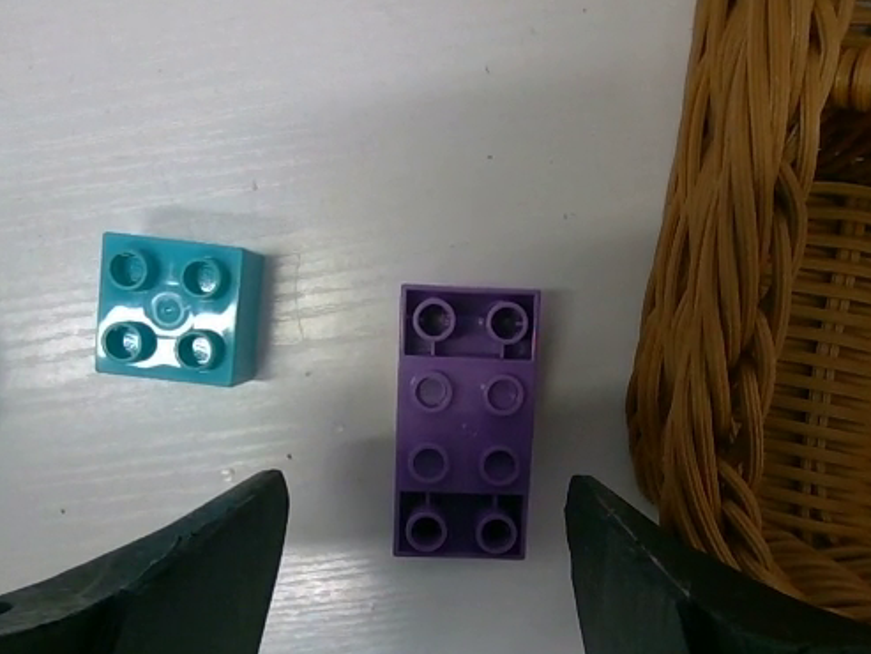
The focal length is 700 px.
If sunlight bounced off a mirror at the small teal brick at pixel (174, 308) and landed on the purple brick at pixel (469, 419), which way in the frame would the reflected light travel, right or left?
Right.
After swapping the purple brick at pixel (469, 419) with the small teal brick at pixel (174, 308), is the purple brick at pixel (469, 419) on the right or left side of the small teal brick at pixel (174, 308), as seen by the camera?
Left.
With pixel rows counted downward from the top edge, which has the smaller row number, the small teal brick at pixel (174, 308) or the purple brick at pixel (469, 419)?
The small teal brick.
Cropping in from just one edge, from which edge, bottom or top, would the purple brick at pixel (469, 419) survive longer than the small teal brick at pixel (174, 308)?
Top.
